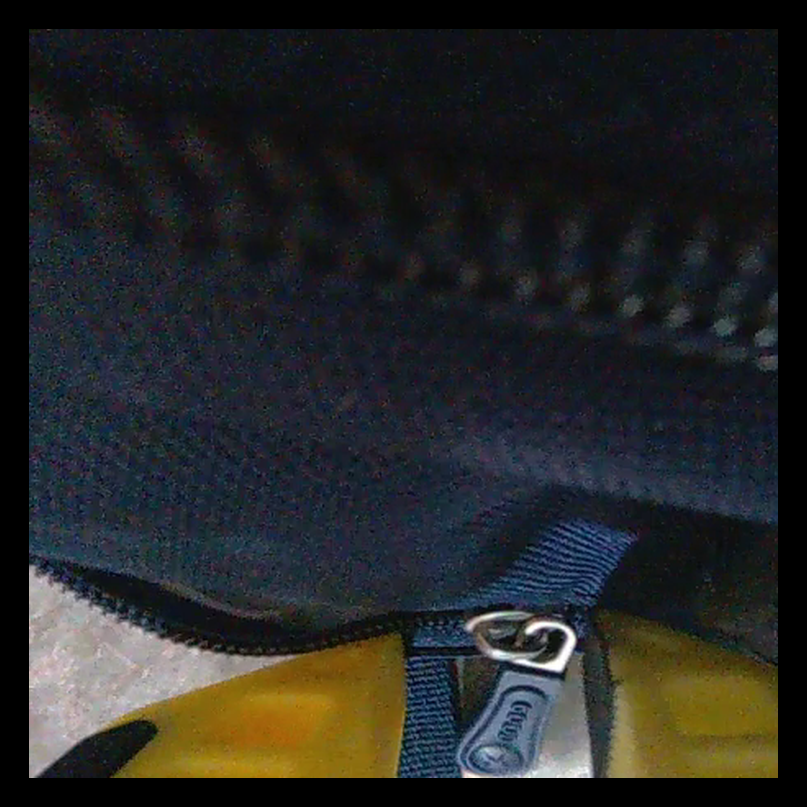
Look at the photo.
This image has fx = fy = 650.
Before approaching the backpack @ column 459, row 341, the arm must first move 0 centimeters left and 6 centimeters up.
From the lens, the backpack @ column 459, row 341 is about 5 centimeters away.
